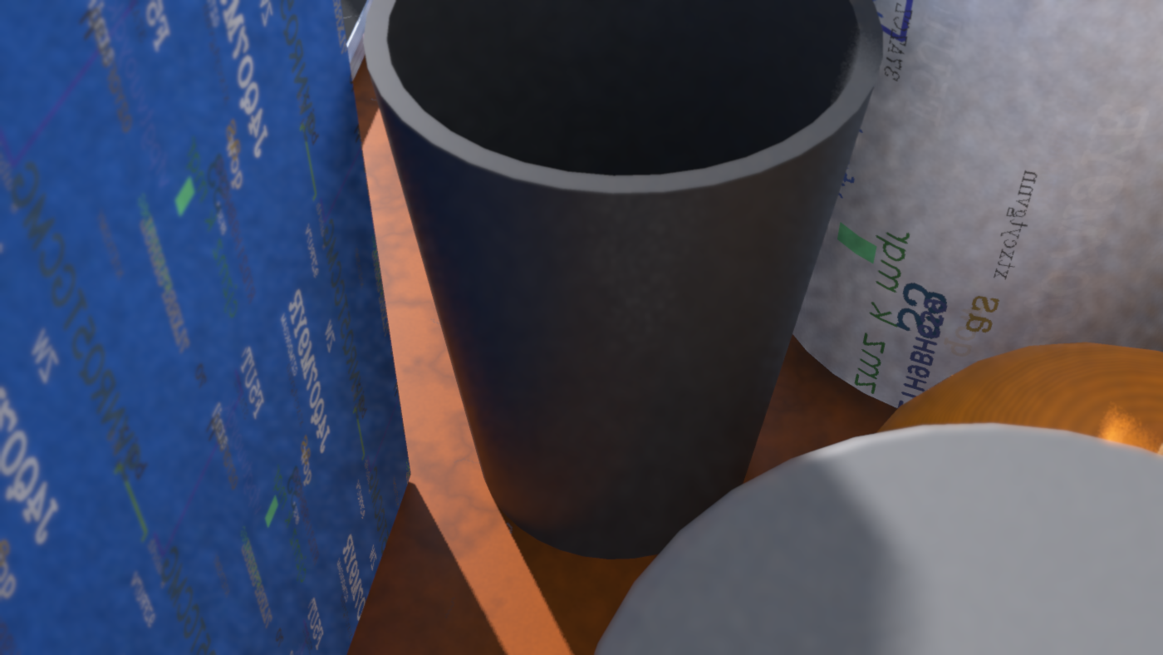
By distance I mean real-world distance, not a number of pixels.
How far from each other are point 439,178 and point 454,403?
3.53 inches

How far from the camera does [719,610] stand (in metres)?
0.087

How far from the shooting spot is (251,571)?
172mm

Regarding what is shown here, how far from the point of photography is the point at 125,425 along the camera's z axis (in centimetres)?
13.2

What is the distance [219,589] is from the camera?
162mm

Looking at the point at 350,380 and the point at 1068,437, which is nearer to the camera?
the point at 1068,437

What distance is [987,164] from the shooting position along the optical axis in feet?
0.671

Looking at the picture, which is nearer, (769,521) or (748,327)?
(769,521)

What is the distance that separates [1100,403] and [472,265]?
79 mm

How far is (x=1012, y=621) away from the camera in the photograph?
86mm

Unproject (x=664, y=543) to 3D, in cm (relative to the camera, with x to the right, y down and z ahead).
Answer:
(1.4, 3.5, 23.1)

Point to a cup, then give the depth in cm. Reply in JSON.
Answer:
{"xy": [625, 278], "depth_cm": 17.3}

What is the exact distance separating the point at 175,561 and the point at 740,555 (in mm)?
80

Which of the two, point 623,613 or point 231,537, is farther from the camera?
point 231,537

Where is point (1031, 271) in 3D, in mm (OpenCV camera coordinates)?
(69, -9, 216)

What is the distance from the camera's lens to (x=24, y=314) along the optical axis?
112mm

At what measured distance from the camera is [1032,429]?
0.098m
